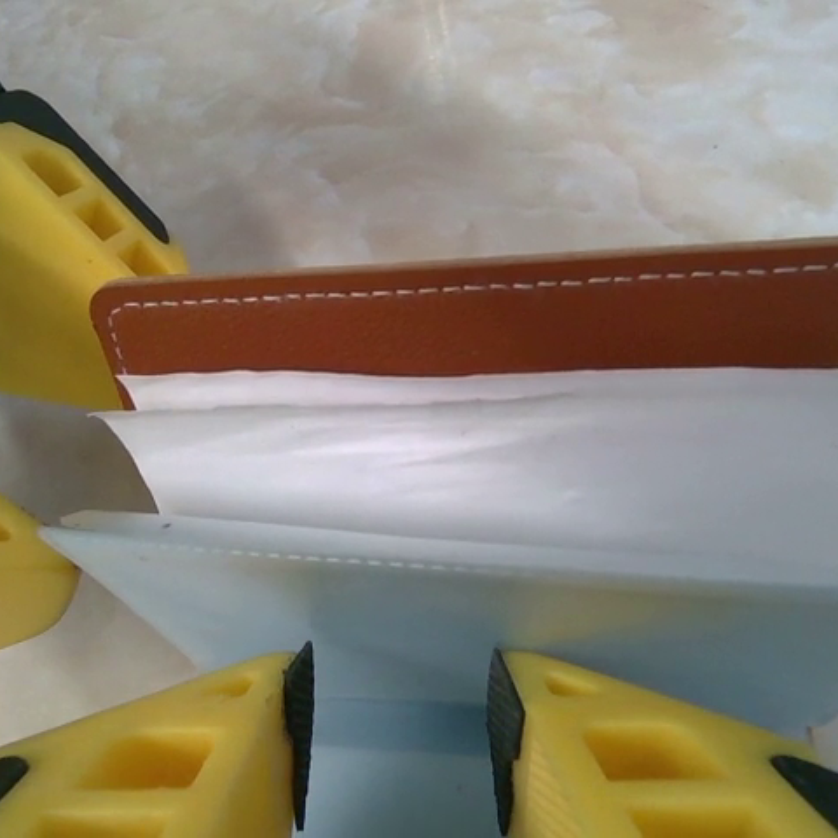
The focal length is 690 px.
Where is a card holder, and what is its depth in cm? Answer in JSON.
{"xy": [501, 315], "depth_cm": 8.5}
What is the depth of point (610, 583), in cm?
7.5
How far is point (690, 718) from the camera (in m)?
0.070
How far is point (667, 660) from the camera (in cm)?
8.4
